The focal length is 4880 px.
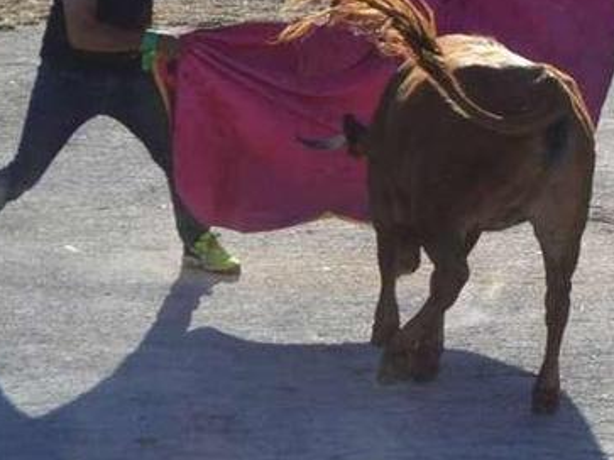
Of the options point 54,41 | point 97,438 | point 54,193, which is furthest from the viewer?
point 54,193

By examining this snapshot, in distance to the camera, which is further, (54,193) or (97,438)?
(54,193)

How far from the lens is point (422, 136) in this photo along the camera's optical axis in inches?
575

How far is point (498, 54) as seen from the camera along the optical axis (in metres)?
14.9

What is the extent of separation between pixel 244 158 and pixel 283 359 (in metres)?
1.64

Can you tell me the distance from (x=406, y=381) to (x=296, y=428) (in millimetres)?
942

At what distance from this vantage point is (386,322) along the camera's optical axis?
15.9m

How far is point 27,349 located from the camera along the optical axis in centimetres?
1604

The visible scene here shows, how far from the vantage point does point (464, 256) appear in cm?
1465

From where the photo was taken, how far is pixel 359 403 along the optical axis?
49.2 feet

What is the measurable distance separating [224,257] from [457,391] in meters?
2.67

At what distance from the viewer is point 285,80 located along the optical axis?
57.0 ft

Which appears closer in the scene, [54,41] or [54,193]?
[54,41]

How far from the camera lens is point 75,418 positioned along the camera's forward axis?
14619 mm

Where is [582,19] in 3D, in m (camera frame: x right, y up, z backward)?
(0.99, 0.75, -17.48)

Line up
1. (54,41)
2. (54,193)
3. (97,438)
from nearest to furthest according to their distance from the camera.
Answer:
(97,438) → (54,41) → (54,193)

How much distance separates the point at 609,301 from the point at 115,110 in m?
1.87

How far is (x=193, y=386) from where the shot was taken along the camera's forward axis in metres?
15.3

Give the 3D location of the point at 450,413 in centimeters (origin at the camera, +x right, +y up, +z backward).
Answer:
(44, -56, -1482)

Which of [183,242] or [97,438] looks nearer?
[97,438]

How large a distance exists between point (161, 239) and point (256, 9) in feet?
34.0

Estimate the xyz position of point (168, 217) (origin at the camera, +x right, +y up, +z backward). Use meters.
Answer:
(-0.56, 0.05, -19.55)

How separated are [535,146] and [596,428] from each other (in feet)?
3.08
